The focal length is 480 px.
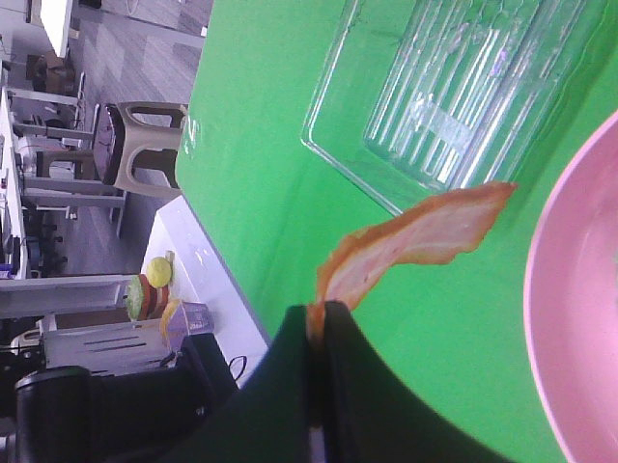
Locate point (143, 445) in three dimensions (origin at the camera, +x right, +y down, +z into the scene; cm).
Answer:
(-14.0, 19.6, 41.3)

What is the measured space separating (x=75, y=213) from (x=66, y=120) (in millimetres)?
853

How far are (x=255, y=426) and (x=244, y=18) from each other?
1.662ft

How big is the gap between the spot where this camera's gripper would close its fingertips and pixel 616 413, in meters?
0.162

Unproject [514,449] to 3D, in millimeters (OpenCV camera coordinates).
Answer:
(107, 122, 254)

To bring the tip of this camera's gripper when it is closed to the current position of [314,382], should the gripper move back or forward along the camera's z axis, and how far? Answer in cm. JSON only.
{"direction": "back", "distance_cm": 1.8}

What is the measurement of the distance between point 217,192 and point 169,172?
1.558 meters

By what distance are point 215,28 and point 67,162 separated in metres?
3.438

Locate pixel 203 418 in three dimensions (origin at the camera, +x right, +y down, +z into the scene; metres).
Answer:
(-0.099, 0.191, 0.456)

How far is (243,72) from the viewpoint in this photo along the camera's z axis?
511mm

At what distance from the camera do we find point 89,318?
4.713 ft

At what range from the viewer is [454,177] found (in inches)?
11.41

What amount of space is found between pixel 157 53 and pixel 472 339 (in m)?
2.889

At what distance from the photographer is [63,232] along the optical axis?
4.932 metres

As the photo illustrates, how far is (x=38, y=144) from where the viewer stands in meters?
3.620

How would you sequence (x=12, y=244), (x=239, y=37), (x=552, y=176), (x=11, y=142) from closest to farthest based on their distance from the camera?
(x=552, y=176) < (x=239, y=37) < (x=12, y=244) < (x=11, y=142)

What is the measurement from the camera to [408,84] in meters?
0.321

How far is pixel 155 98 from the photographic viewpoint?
2.814m

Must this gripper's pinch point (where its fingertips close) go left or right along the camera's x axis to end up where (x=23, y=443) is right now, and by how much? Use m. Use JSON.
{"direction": "left", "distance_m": 0.213}

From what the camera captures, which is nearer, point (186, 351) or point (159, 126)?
point (186, 351)

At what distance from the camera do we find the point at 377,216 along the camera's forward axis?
0.344 meters

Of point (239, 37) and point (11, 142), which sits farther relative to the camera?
point (11, 142)

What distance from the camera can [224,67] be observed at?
549mm

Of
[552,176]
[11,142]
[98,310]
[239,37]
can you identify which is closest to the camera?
[552,176]

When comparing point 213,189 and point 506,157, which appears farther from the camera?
point 213,189

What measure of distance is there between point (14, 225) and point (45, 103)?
2472 millimetres

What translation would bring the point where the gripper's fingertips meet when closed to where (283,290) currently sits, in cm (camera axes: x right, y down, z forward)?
(-2.3, 3.8, 31.6)
